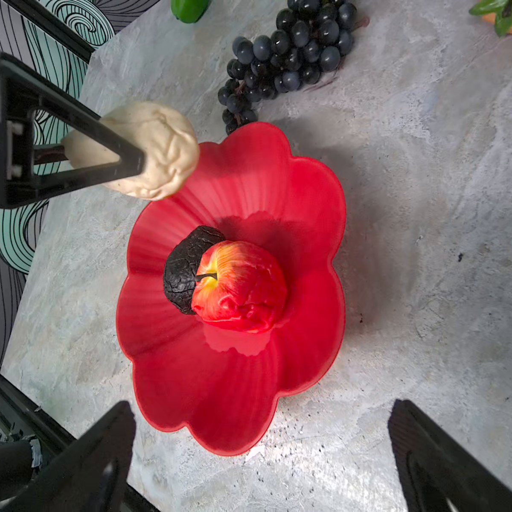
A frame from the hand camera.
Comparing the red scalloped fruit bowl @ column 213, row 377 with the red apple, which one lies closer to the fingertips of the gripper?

red apple

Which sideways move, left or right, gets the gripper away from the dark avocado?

right

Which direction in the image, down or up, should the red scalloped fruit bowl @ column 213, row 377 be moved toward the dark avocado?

up

